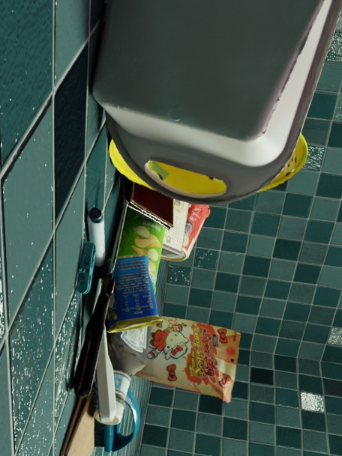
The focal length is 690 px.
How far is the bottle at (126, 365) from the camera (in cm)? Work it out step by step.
Edge pixels: (127, 331), (110, 425)
Actual size ≈ 13.2 cm
Apparent size = √((127 - 110)² + (425 - 331)²) = 96 px
Depth = focal length · actual size / apparent size = 690 · 13.2 / 96 = 94.9 cm
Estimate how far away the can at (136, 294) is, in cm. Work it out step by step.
Edge pixels: (133, 256), (133, 328)
Actual size ≈ 8.9 cm
Apparent size = 328 - 256 = 72 px
Depth = focal length · actual size / apparent size = 690 · 8.9 / 72 = 85.3 cm
